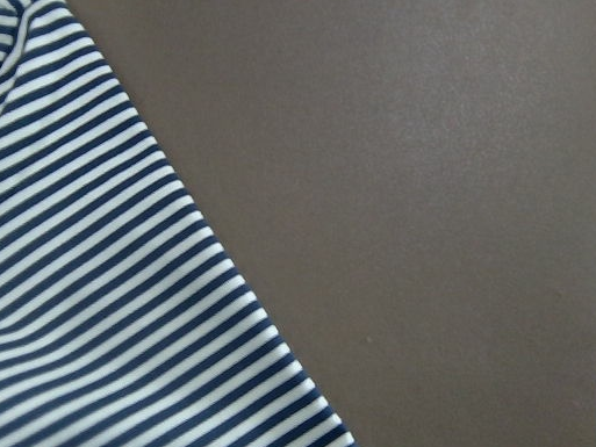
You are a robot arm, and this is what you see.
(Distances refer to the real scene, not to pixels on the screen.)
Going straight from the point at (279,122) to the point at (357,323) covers 7 cm.
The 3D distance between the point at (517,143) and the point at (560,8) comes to 5 cm.
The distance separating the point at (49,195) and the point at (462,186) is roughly 14 cm.
